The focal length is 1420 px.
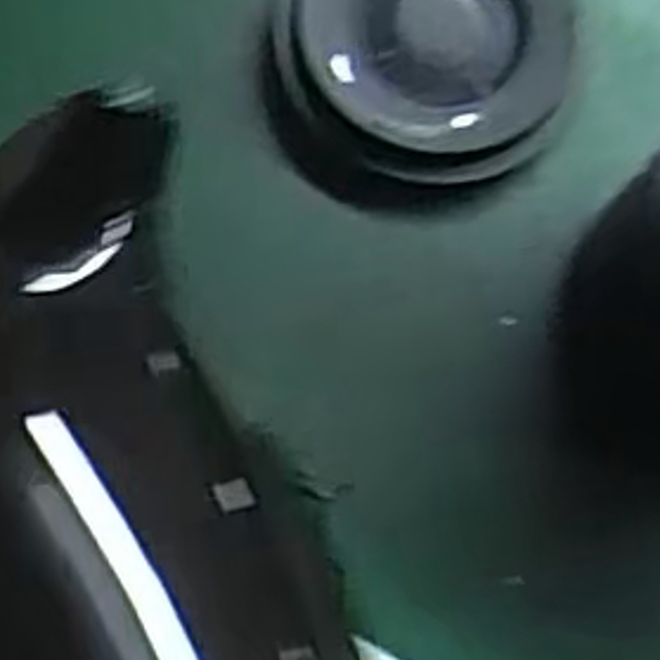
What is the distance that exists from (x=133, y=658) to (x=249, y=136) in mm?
301

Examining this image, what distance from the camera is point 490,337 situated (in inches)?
21.89

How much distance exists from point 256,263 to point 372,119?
0.07 m

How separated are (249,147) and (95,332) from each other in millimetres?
275

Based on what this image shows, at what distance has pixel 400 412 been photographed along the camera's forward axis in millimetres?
550

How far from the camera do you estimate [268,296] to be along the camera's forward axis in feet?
1.82

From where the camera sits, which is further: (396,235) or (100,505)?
(396,235)

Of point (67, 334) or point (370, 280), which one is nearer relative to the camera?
point (67, 334)

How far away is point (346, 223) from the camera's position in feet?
1.82

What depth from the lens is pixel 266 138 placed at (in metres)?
0.55

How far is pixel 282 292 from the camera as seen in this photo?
21.80 inches

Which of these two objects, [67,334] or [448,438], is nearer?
[67,334]

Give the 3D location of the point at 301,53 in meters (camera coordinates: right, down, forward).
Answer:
(-0.011, -0.108, 0.553)

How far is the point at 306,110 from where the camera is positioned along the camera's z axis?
0.55m

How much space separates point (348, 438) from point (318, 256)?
7.2 cm

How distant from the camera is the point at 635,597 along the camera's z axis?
0.55 metres

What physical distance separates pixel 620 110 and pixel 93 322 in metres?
0.34

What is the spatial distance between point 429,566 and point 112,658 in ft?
0.90

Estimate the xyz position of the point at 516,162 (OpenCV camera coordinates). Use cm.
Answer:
(7.3, -6.6, 55.9)

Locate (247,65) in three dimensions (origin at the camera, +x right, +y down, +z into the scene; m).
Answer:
(-0.032, -0.104, 0.552)

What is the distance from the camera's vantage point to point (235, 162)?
0.55 metres
